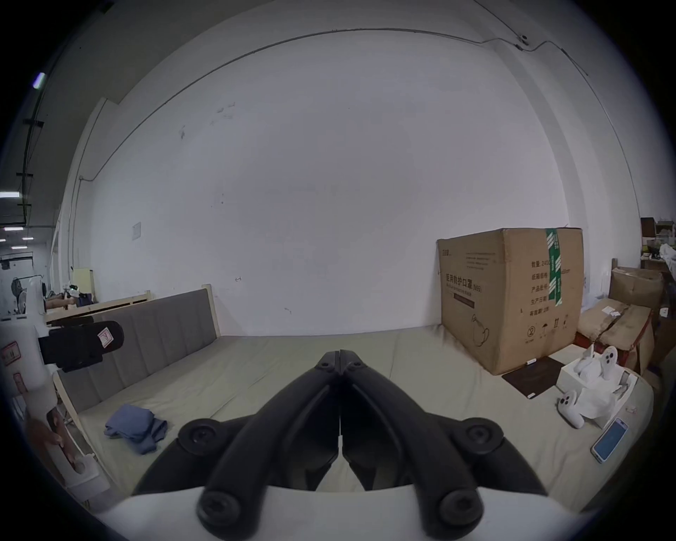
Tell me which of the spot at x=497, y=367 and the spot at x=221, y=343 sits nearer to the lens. the spot at x=497, y=367
